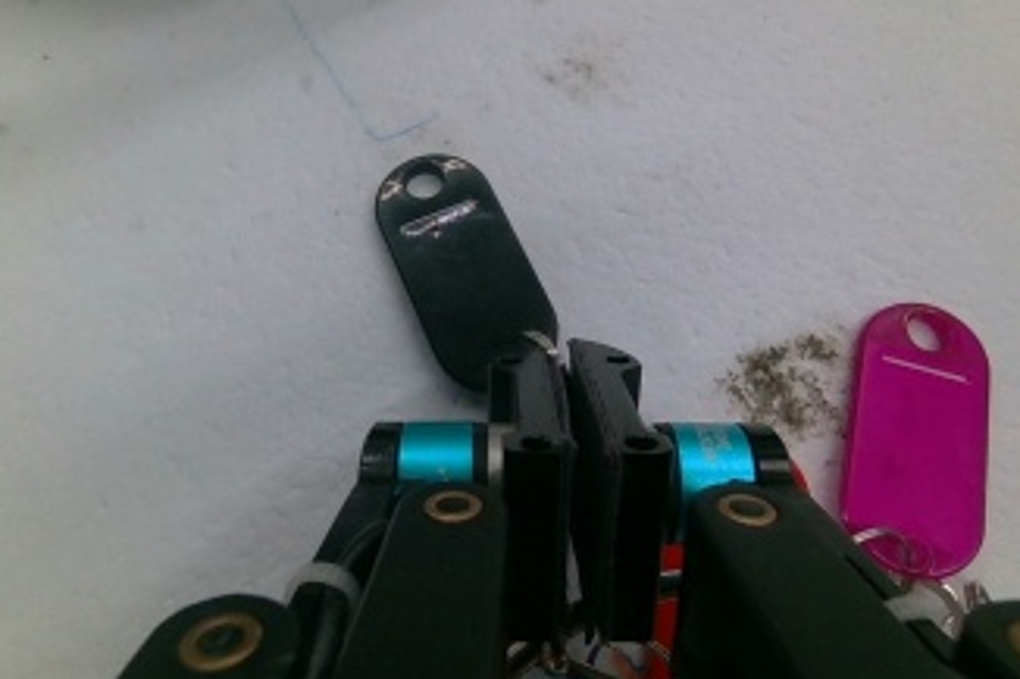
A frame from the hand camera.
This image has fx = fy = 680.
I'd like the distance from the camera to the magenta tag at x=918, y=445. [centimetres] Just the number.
11.0
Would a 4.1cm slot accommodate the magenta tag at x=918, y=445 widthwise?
Yes.
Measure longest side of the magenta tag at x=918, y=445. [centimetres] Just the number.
4.7
